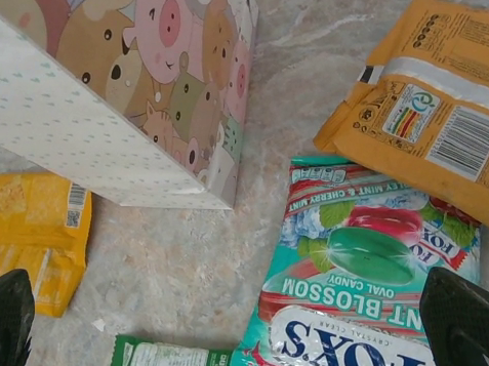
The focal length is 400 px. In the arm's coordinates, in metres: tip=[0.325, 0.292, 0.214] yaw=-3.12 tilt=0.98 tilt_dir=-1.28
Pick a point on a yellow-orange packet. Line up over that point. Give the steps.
Yellow-orange packet: at (442, 113)
Spot straight below the gripper: (332, 324)
Offset right in the picture ≈ 0.084 m
Offset up in the picture ≈ 0.118 m
Picture right, in the arm's axes = (cos(yaw), sin(yaw)) = (cos(-3.12), sin(-3.12)) = (-1.000, -0.022)
Picture up, in the arm's axes = (-sin(yaw), cos(yaw)) = (0.022, -1.000)
Move = offset right × picture right + offset up × picture up = 0.084 × (-1.000, -0.022) + 0.118 × (0.022, -1.000) = (-0.081, -0.120) m
New position = tip + move = (0.325, 0.292) + (-0.081, -0.120) = (0.244, 0.172) m
Distance to move = √((-0.081)² + (-0.120)²) = 0.145 m
Lined up before moving (within 0.02 m)? 0.145 ≥ 0.02, so no
